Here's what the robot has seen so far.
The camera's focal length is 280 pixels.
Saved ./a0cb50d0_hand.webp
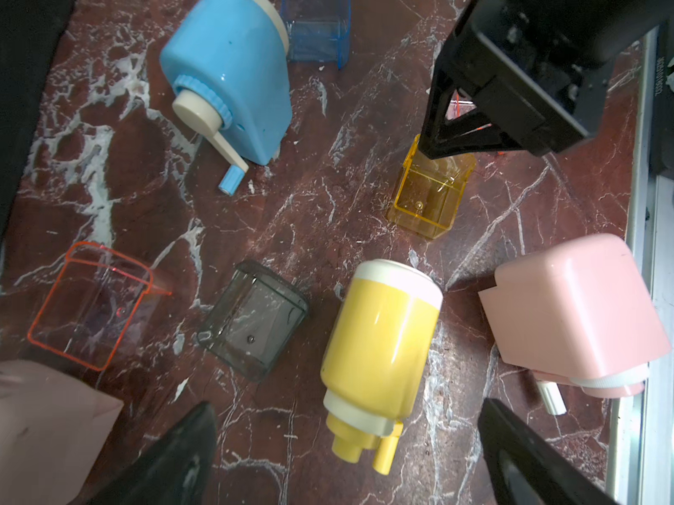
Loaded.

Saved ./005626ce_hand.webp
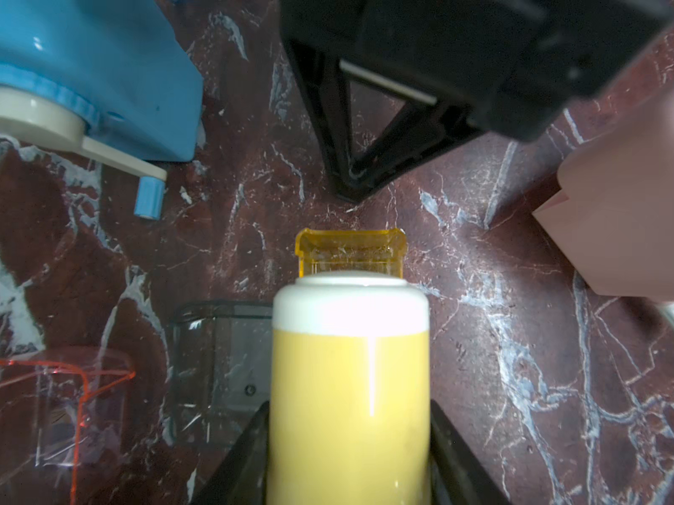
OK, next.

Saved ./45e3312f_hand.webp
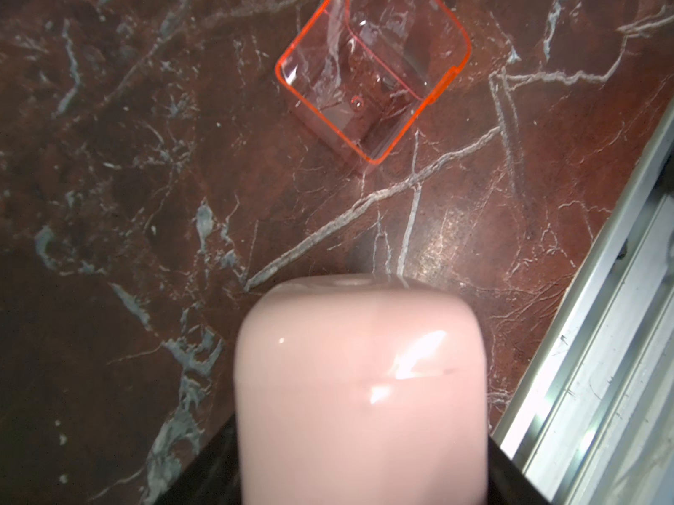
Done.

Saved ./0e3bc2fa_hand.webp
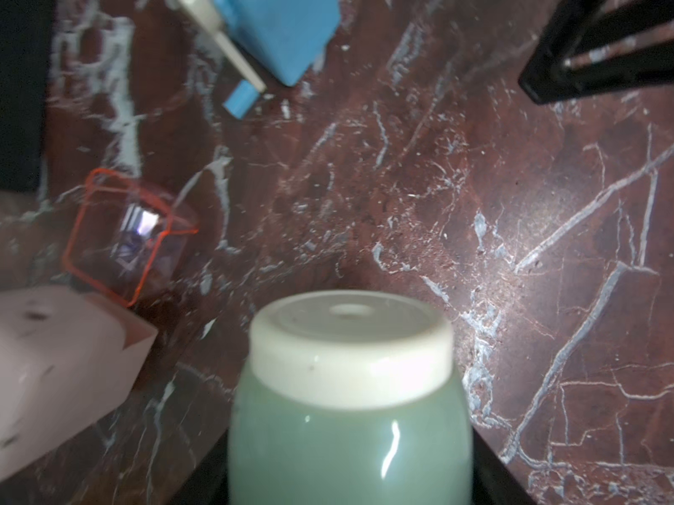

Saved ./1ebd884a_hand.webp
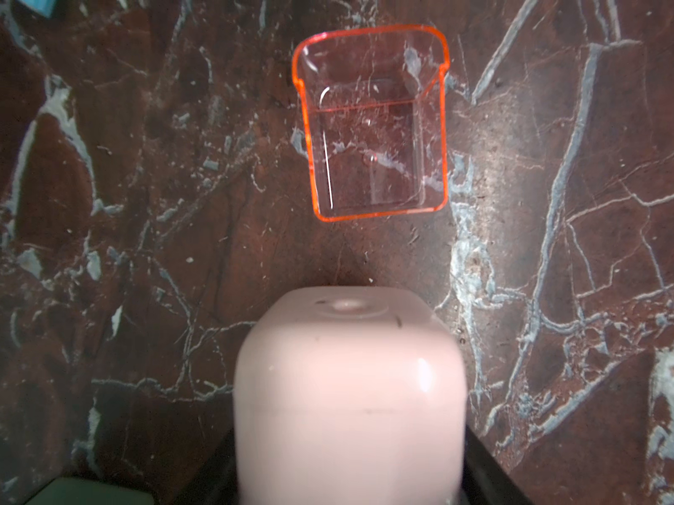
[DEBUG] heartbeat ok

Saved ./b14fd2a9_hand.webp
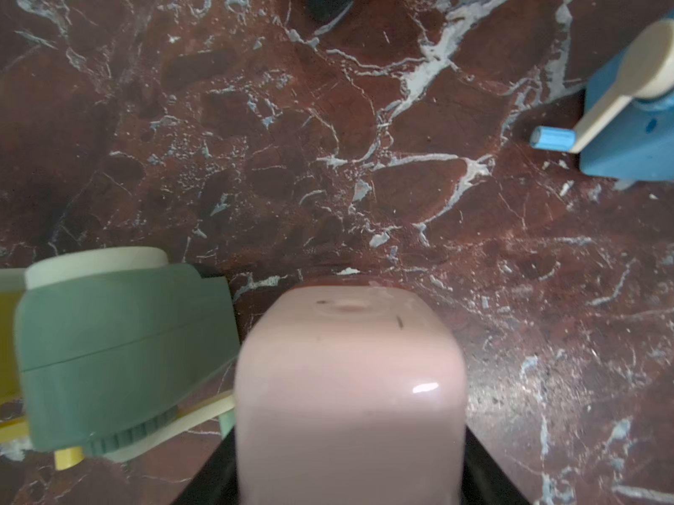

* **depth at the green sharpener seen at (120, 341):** 0.111 metres.
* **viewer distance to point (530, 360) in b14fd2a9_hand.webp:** 0.169 metres.
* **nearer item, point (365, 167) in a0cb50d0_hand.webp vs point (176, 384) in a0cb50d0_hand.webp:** Point (176, 384) in a0cb50d0_hand.webp.
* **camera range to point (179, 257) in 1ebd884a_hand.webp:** 0.142 metres.
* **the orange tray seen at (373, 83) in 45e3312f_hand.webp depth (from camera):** 0.136 metres.
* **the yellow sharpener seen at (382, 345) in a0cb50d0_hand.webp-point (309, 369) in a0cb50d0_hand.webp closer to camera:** The yellow sharpener seen at (382, 345) in a0cb50d0_hand.webp.
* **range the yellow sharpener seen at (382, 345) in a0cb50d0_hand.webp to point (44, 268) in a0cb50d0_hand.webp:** 0.243 metres.
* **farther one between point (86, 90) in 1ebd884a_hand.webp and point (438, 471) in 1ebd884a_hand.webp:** Point (86, 90) in 1ebd884a_hand.webp.
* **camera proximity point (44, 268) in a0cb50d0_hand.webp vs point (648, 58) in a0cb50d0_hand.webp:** Point (44, 268) in a0cb50d0_hand.webp.
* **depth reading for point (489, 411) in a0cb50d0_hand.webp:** 0.088 metres.
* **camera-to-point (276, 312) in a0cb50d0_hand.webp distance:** 0.208 metres.
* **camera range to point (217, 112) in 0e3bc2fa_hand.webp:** 0.189 metres.
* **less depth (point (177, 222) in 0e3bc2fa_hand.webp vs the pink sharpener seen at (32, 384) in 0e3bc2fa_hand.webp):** The pink sharpener seen at (32, 384) in 0e3bc2fa_hand.webp.
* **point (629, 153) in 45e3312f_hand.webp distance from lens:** 0.150 metres.
